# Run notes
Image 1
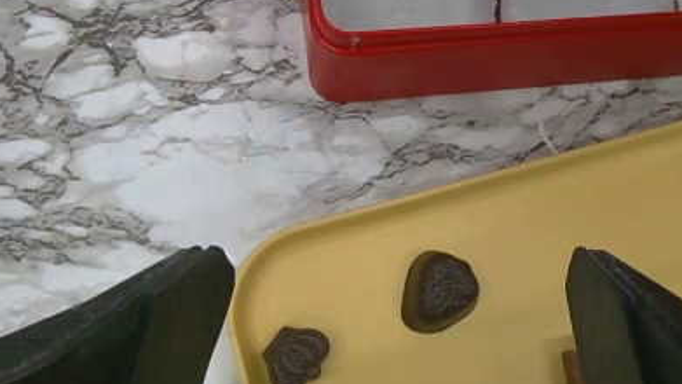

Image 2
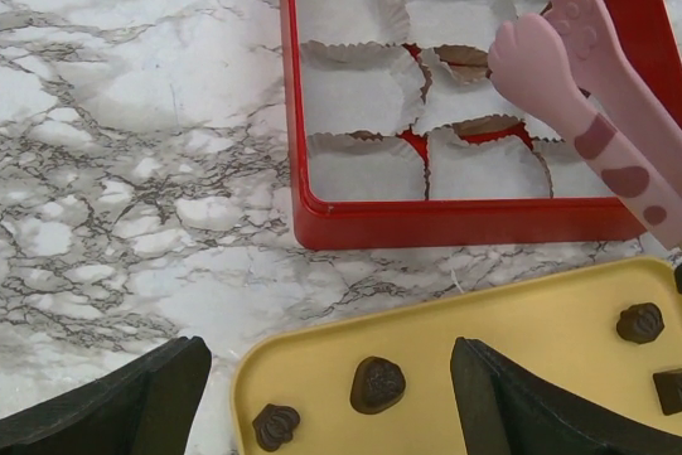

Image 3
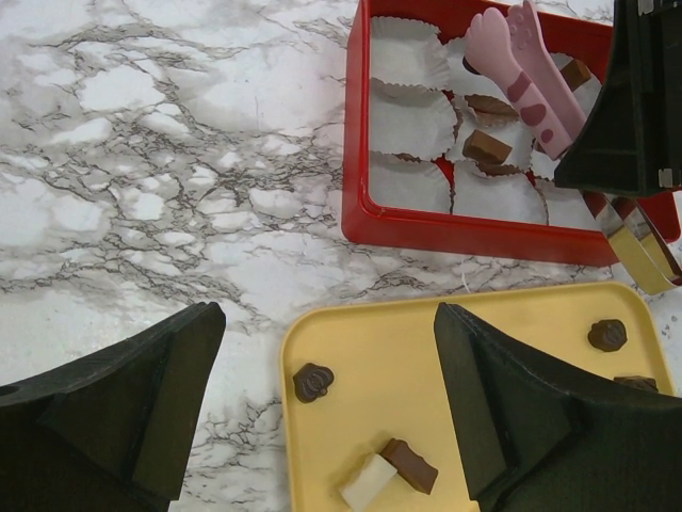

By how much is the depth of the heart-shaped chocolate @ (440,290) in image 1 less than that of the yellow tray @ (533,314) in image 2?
5 centimeters
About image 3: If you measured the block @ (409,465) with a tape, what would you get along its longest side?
4 centimeters
